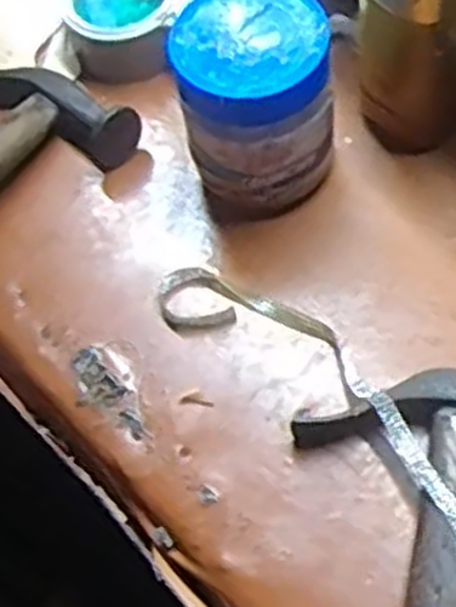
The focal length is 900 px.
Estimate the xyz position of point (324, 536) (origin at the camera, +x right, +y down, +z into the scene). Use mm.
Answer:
(43, 104, 394)

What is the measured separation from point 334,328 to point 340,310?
0.040 feet

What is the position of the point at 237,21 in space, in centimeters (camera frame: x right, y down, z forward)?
(0.5, -13.1, 44.8)

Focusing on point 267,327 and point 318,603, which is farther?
point 267,327

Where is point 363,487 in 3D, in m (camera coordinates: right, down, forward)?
(0.062, 0.084, 0.406)

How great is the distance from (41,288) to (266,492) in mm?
165

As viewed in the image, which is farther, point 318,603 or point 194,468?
point 194,468

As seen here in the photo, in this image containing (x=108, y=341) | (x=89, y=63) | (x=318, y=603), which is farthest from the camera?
(x=89, y=63)

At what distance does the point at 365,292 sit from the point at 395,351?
0.121 ft

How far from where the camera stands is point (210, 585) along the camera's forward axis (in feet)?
1.316

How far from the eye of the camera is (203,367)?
44.9cm

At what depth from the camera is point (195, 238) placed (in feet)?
1.609

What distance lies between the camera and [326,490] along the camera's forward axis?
40.6cm

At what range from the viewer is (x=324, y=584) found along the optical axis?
0.383 metres

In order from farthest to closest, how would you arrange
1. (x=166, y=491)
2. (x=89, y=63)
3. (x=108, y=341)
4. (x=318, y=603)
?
1. (x=89, y=63)
2. (x=108, y=341)
3. (x=166, y=491)
4. (x=318, y=603)

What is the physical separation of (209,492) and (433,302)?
14.7 cm

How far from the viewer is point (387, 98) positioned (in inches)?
19.49

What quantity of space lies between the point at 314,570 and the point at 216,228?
19.5cm

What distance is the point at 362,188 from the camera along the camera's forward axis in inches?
19.54

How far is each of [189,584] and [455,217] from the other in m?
0.234

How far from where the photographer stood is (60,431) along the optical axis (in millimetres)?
466

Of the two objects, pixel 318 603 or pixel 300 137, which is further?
pixel 300 137

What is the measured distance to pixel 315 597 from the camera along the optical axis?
38.0 centimetres
